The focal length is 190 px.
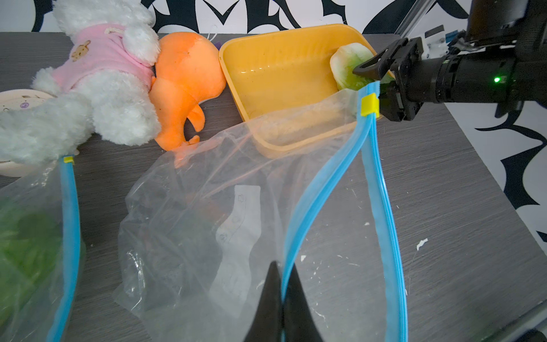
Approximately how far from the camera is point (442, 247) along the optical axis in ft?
1.19

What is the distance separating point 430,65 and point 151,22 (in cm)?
46.7

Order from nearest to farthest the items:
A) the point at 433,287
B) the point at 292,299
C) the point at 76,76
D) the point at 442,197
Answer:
1. the point at 292,299
2. the point at 76,76
3. the point at 433,287
4. the point at 442,197

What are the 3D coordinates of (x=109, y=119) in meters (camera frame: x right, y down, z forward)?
(-0.195, -0.048, 0.219)

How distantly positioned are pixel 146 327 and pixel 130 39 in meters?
0.36

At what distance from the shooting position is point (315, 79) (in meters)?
0.46

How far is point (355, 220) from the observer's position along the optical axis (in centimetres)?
35.4

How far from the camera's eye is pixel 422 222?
374mm

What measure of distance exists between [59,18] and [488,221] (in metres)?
0.83

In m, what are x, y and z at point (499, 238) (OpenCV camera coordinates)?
(0.451, 0.144, 0.390)

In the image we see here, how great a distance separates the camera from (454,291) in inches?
13.07

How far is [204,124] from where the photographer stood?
35.5 centimetres

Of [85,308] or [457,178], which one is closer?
[85,308]

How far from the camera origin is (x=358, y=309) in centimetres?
29.8

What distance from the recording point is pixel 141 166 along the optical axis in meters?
0.32

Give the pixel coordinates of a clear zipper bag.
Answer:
[206, 207]

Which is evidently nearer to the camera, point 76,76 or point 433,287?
point 76,76

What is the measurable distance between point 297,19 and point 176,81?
0.39 m
